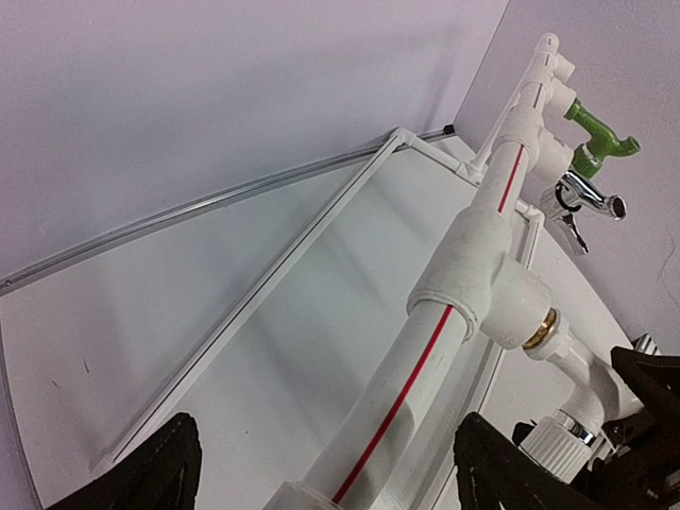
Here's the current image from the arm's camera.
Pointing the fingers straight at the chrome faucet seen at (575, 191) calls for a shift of 8 inches to the right and 1 inch up.
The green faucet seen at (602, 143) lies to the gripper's right.
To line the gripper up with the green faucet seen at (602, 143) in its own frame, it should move 12 inches to the right and 2 inches up.
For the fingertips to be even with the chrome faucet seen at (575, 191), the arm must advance 7 inches.
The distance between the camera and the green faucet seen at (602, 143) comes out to 12 inches.
